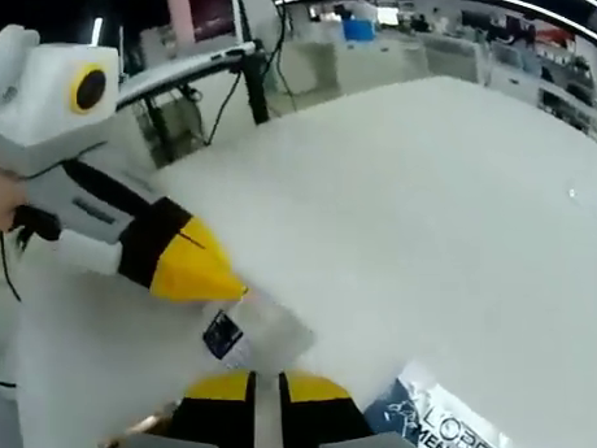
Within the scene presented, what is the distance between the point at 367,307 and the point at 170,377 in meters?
0.125

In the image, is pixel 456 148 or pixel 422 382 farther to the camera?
pixel 456 148

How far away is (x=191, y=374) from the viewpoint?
5.15 inches

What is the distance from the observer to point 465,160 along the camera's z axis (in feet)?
0.941

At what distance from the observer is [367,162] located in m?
0.291

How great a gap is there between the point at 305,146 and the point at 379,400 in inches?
11.58

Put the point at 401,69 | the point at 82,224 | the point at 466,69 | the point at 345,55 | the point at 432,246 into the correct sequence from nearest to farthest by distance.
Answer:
1. the point at 82,224
2. the point at 432,246
3. the point at 466,69
4. the point at 401,69
5. the point at 345,55

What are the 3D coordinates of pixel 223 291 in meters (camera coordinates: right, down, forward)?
(-0.037, 0.034, 0.131)

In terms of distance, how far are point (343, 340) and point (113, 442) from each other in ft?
0.490

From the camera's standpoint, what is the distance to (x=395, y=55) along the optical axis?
1874mm

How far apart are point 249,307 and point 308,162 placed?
0.654 feet

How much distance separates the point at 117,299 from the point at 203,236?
11.0 centimetres

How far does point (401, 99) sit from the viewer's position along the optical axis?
0.490 m

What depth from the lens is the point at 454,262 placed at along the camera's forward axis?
17.4 centimetres

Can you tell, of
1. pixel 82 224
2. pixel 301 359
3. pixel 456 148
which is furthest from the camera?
pixel 456 148

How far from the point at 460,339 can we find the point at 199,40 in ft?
1.862

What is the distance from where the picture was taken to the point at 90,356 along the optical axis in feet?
0.452

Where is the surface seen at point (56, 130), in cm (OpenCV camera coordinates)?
(-11.2, -4.9, 8.8)

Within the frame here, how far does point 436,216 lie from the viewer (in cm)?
21.4

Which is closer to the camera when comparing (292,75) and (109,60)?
(109,60)

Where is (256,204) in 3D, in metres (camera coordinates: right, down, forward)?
(-0.038, -0.018, 0.251)

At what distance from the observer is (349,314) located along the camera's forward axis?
0.506ft

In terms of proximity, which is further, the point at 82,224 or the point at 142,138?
the point at 142,138
